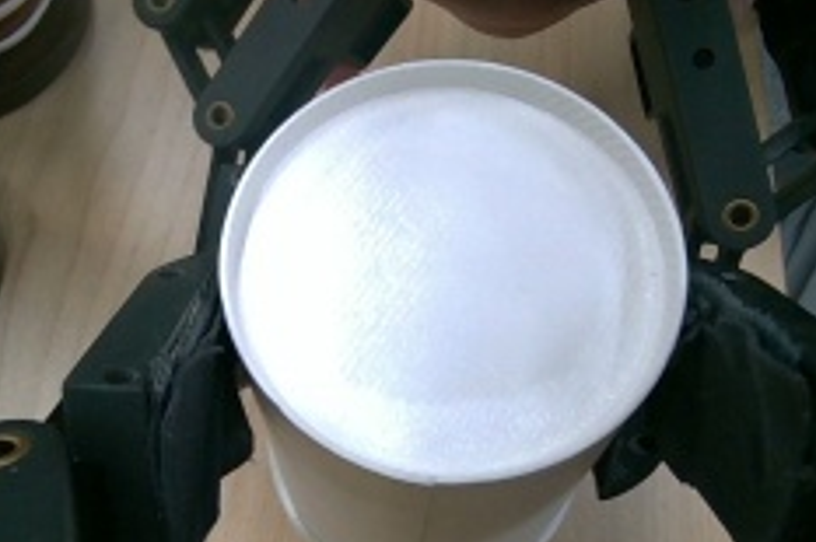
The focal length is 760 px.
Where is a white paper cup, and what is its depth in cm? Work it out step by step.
Pixel: (453, 264)
Opposite edges: (239, 186), (609, 433)
Size in pixels = √((609 - 239)² + (433 - 186)²) = 445 px
Real size ≈ 4.8 cm
Depth = focal length · real size / size in pixels = 760 · 4.8 / 445 = 8.2 cm
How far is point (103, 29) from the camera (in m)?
0.271
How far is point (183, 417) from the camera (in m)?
0.079
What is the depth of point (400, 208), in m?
0.087
